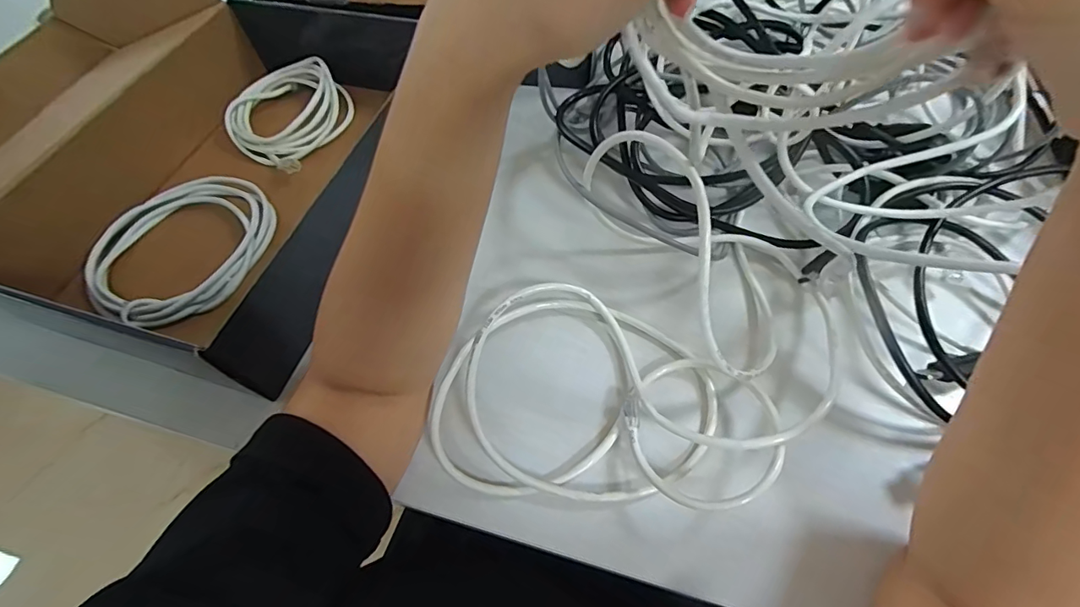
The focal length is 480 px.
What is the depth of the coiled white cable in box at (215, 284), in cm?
39.1
